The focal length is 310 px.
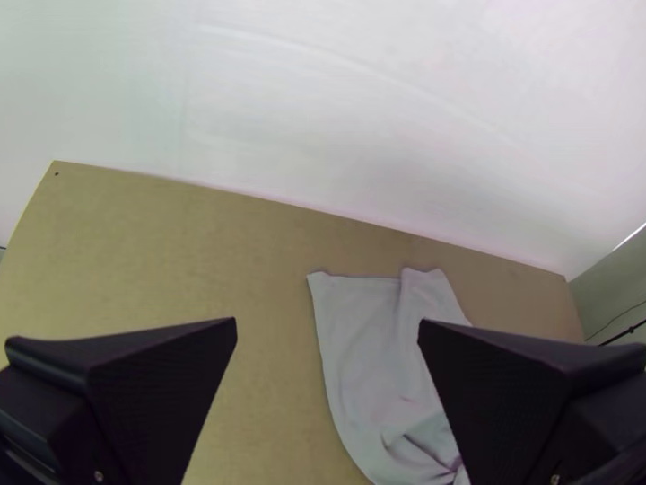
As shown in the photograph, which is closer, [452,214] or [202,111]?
[202,111]

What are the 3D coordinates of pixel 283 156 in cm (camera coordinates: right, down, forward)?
(-5.2, -11.5, 40.3)

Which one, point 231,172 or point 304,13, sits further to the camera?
point 231,172

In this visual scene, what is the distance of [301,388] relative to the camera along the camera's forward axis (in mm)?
322

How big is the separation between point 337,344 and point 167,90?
0.37 meters

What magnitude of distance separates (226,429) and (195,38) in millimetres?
409

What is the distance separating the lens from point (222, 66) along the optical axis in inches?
11.34

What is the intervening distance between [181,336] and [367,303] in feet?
1.20

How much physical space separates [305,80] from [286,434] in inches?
15.25

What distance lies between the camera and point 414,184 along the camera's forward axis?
17.95 inches

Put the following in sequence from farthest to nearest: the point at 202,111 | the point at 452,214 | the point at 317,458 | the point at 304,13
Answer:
1. the point at 452,214
2. the point at 202,111
3. the point at 317,458
4. the point at 304,13

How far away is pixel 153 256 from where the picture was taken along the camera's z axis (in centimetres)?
33.8

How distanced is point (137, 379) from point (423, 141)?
414mm

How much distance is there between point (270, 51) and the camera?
11.00 inches

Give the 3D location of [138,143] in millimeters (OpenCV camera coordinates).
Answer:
(-253, -137, 356)

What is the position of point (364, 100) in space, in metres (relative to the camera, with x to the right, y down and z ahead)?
(0.048, -0.168, 0.336)

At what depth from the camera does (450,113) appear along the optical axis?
34.8 cm

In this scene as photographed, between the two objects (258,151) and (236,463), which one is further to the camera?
(258,151)

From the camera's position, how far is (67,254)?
0.29m

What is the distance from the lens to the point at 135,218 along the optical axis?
0.35 m

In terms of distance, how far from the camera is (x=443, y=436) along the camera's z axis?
12.68 inches

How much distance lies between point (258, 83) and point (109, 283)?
0.941 feet

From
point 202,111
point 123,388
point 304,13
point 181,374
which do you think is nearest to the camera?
point 123,388
